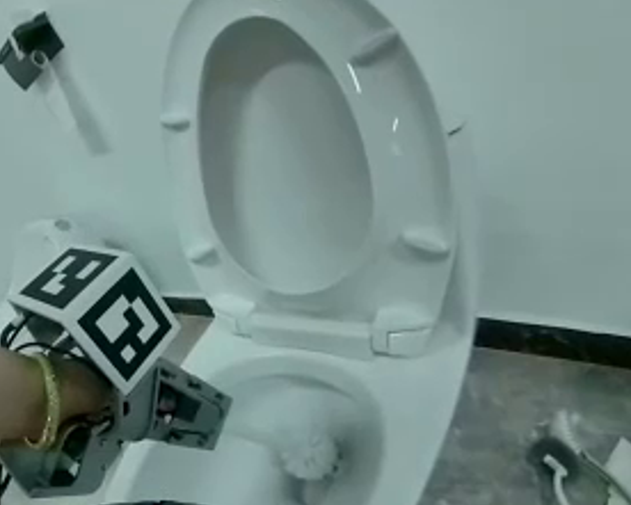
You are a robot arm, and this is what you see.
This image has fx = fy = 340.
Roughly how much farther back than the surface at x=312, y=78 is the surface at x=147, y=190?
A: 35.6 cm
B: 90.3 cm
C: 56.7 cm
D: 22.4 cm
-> C
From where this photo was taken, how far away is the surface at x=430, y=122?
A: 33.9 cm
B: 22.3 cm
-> A
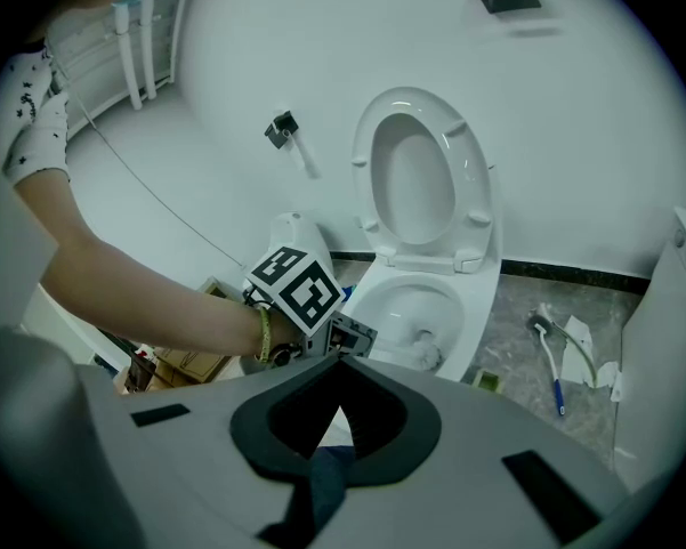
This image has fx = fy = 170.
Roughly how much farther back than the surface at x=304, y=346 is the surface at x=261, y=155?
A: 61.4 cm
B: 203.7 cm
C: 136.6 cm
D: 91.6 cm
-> D
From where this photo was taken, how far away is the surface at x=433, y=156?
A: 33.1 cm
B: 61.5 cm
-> A
